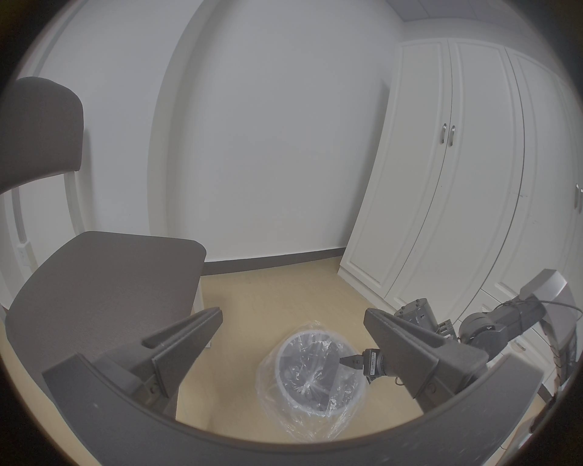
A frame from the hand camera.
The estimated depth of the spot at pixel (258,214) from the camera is 850 millimetres.
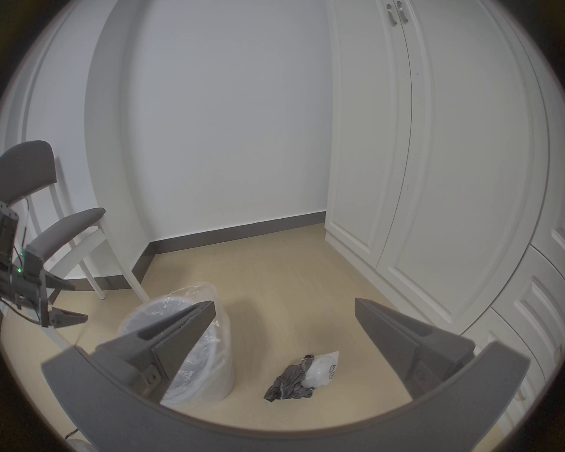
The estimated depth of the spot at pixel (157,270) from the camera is 664 millimetres.
